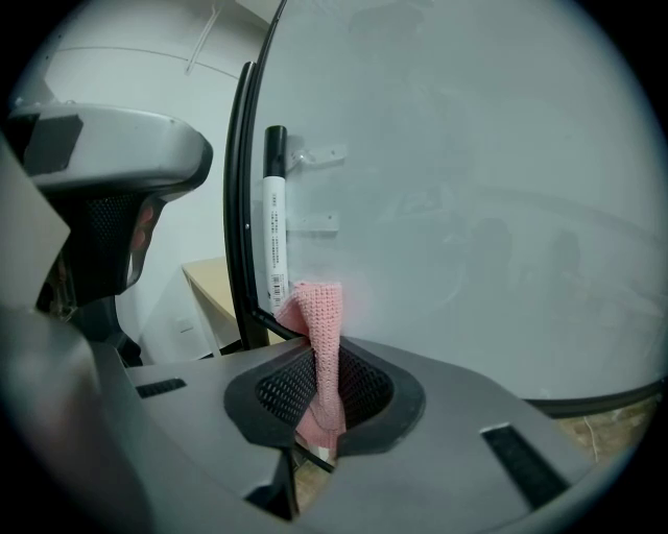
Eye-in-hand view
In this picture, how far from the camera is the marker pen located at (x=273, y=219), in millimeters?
98 mm.
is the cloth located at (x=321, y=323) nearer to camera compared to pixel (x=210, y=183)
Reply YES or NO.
YES.
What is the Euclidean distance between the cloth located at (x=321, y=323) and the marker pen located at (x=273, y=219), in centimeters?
7.2 cm.
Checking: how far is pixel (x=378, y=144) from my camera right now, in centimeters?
6.6 cm.
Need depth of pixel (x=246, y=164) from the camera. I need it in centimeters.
12.5 cm.
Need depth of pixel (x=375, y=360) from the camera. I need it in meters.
0.074 m.
